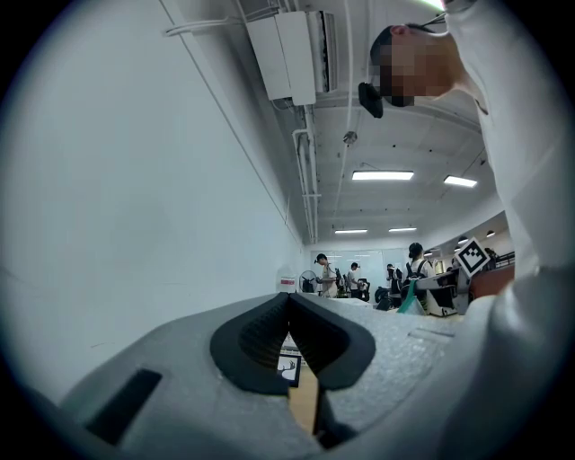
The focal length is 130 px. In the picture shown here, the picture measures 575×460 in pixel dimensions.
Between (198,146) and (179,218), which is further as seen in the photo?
(198,146)

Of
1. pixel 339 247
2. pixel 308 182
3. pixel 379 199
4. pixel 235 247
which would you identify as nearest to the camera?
pixel 235 247

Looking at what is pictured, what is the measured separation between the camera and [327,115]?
6.337ft

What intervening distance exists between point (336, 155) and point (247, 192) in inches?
99.23

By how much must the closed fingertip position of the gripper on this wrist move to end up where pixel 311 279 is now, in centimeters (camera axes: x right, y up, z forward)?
(82.6, -182.4, 443.3)

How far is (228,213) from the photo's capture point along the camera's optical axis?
0.891 meters

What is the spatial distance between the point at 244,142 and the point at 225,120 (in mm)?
298

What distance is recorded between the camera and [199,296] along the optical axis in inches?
22.92

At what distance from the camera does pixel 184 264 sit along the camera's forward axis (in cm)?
52.5

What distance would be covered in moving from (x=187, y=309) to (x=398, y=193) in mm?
5368

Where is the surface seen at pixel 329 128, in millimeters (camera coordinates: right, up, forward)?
(784, 1860, 2162)

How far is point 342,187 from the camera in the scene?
12.457 feet

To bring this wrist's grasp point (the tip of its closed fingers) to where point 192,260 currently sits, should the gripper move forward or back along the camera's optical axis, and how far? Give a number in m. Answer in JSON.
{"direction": "forward", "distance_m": 0.466}

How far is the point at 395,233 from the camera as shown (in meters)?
4.782

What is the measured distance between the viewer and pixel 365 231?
192.57 inches

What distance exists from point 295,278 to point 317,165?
267.8cm

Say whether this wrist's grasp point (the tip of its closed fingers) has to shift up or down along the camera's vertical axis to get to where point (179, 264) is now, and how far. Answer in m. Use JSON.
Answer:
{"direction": "down", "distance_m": 0.116}

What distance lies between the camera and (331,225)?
18.338ft

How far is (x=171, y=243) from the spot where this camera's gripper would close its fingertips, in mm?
613

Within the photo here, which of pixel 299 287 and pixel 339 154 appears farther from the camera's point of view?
pixel 299 287

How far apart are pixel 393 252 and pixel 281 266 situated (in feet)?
16.188

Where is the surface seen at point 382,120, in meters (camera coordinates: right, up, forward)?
(1.737, 1.947, 1.801)

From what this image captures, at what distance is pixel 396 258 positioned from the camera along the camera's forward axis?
14.717 feet

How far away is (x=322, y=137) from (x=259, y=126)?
1549 millimetres

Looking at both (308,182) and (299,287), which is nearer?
(308,182)

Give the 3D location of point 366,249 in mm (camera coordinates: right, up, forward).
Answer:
(3102, -898, 4883)

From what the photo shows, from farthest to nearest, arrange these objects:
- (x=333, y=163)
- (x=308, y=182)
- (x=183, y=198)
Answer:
(x=333, y=163), (x=308, y=182), (x=183, y=198)
